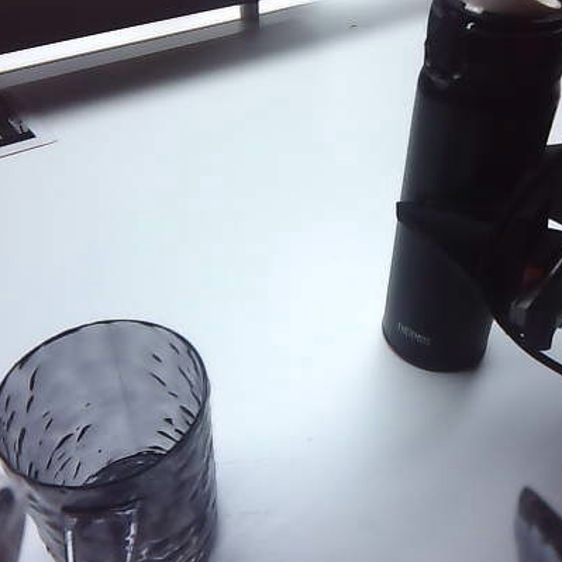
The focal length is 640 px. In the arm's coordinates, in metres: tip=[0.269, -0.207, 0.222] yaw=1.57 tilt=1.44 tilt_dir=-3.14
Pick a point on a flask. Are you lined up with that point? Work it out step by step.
Flask: pixel (468, 171)
Going straight down, the gripper lands: below the picture
Gap right in the picture ~ 0.072 m
Gap up in the picture ~ 0.205 m
Picture right, in the arm's axes = (cos(yaw), sin(yaw)) = (cos(1.57), sin(1.57)) = (0.001, 1.000)
Picture up, in the arm's axes = (-sin(yaw), cos(yaw)) = (-1.000, 0.001)
Move = gap right * picture right + gap up * picture up = 0.072 * (0.001, 1.000) + 0.205 * (-1.000, 0.001) = (-0.205, 0.072) m
New position = tip + move = (0.269, -0.207) + (-0.205, 0.072) = (0.064, -0.135) m
Length of the move = sqrt((-0.205)**2 + 0.072**2) = 0.217 m
Lined up (within 0.02 m)? 0.217 >= 0.02, so no
